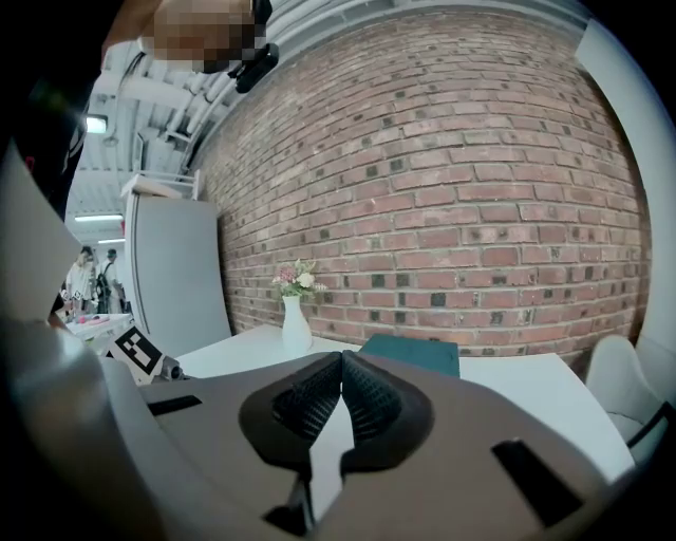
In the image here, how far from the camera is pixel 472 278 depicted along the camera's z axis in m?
0.378

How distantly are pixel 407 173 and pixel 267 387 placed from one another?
565 millimetres

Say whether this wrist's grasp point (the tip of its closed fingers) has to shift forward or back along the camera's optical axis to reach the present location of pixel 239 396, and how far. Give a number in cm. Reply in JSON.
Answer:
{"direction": "back", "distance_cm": 6.1}

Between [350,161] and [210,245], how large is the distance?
99.5 cm

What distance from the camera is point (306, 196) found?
0.611 m

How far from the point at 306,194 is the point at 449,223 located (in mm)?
529

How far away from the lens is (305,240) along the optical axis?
25.03 inches

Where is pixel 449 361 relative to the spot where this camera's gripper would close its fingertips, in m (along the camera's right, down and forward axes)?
(0.260, 0.157, 0.188)

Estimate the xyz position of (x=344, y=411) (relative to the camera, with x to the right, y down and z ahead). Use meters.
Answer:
(0.011, 0.307, 0.280)

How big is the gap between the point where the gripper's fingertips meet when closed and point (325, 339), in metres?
0.559

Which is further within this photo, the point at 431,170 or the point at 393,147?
the point at 393,147

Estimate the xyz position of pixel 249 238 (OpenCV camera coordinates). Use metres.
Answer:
(-0.513, -0.185, 0.828)

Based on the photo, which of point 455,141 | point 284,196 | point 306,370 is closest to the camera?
point 306,370

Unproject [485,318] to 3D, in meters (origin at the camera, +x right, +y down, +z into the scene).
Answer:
(0.433, 0.142, 0.365)

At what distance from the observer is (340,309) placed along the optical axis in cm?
59.3

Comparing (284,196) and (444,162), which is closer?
(444,162)

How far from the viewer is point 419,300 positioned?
0.457m

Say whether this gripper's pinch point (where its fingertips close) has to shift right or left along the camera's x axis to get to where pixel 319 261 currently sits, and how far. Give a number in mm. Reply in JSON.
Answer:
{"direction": "left", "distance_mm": 72}

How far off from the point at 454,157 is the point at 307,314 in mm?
783

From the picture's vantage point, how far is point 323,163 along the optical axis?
21.94 inches

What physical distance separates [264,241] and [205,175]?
4.415 feet

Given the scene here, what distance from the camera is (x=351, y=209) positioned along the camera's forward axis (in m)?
0.529

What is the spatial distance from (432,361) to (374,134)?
2.334 ft

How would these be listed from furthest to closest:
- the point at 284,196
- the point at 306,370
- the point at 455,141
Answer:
the point at 284,196
the point at 455,141
the point at 306,370

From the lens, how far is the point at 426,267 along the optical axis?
0.439 meters

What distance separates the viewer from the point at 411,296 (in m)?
0.469

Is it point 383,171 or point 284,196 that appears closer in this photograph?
point 383,171
